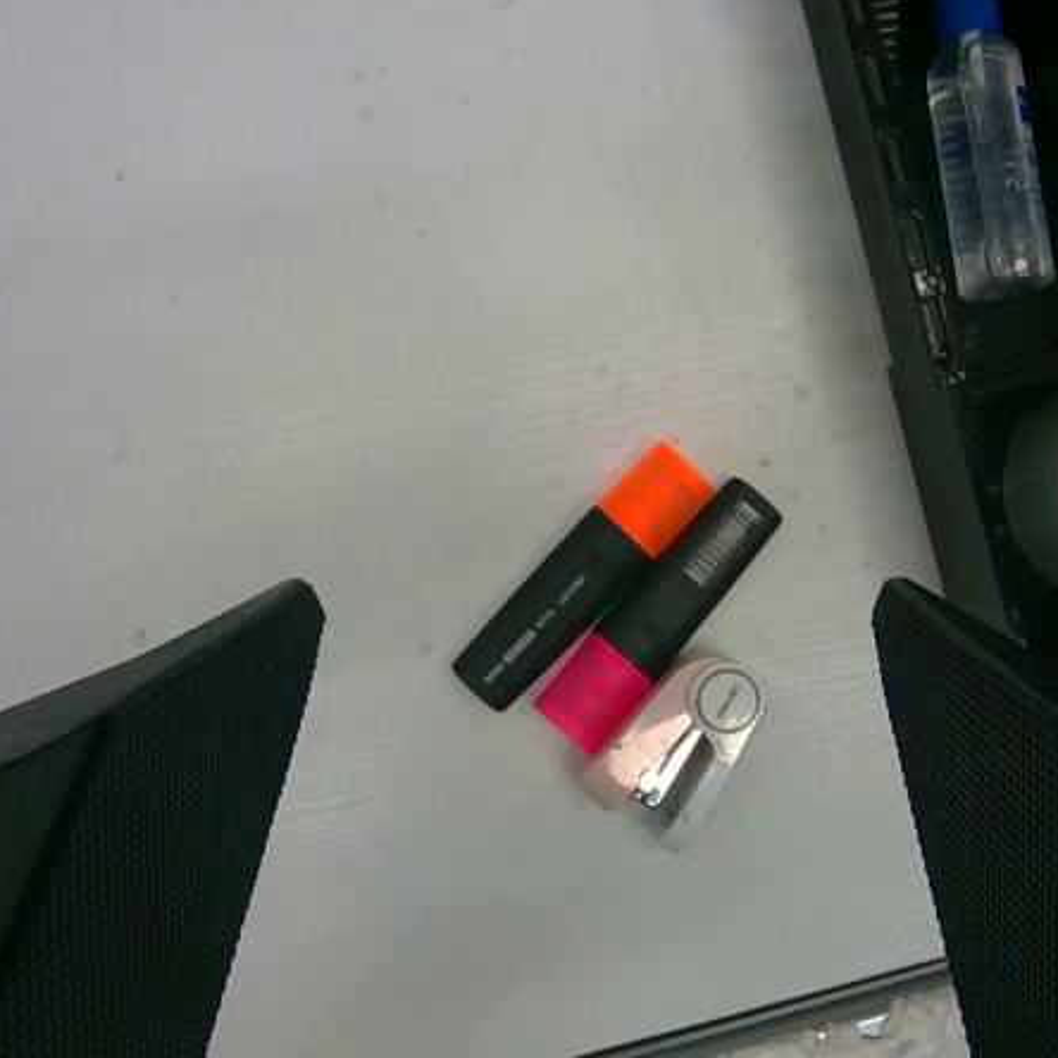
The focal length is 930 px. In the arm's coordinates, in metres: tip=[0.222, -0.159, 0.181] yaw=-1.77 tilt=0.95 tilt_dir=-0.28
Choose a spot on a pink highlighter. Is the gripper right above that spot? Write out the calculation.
Pink highlighter: pixel (658, 618)
Spot straight below the gripper: (553, 616)
Offset right in the image ≈ 0.035 m
Offset up in the image ≈ -0.001 m
Image right, in the arm's axes = (cos(yaw), sin(yaw)) = (cos(-1.77), sin(-1.77)) = (-0.198, -0.980)
Image up, in the arm's axes = (-sin(yaw), cos(yaw)) = (0.980, -0.198)
Move = offset right × image right + offset up × image up = 0.035 × (-0.198, -0.980) + (-0.001) × (0.980, -0.198) = (-0.008, -0.034) m
New position = tip + move = (0.222, -0.159) + (-0.008, -0.034) = (0.214, -0.193) m
Distance to move = √((-0.008)² + (-0.034)²) = 0.035 m
Lined up (within 0.02 m)? 0.035 ≥ 0.02, so no
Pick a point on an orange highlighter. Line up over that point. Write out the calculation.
Orange highlighter: pixel (575, 582)
Spot straight below the gripper: (553, 616)
Offset right in the image ≈ 0.007 m
Offset up in the image ≈ 0.011 m
Image right, in the arm's axes = (cos(yaw), sin(yaw)) = (cos(-1.77), sin(-1.77)) = (-0.198, -0.980)
Image up, in the arm's axes = (-sin(yaw), cos(yaw)) = (0.980, -0.198)
Move = offset right × image right + offset up × image up = 0.007 × (-0.198, -0.980) + 0.011 × (0.980, -0.198) = (0.009, -0.009) m
New position = tip + move = (0.222, -0.159) + (0.009, -0.009) = (0.231, -0.168) m
Distance to move = √(0.009² + (-0.009)²) = 0.013 m
Already lined up (within 0.02 m)? 0.013 < 0.02, so yes
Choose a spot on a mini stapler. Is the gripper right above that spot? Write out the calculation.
Mini stapler: pixel (682, 737)
Spot straight below the gripper: (553, 616)
Offset right in the image ≈ 0.041 m
Offset up in the image ≈ -0.039 m
Image right, in the arm's axes = (cos(yaw), sin(yaw)) = (cos(-1.77), sin(-1.77)) = (-0.198, -0.980)
Image up, in the arm's axes = (-sin(yaw), cos(yaw)) = (0.980, -0.198)
Move = offset right × image right + offset up × image up = 0.041 × (-0.198, -0.980) + (-0.039) × (0.980, -0.198) = (-0.046, -0.032) m
New position = tip + move = (0.222, -0.159) + (-0.046, -0.032) = (0.176, -0.191) m
Distance to move = √((-0.046)² + (-0.032)²) = 0.056 m
Lined up (within 0.02 m)? 0.056 ≥ 0.02, so no
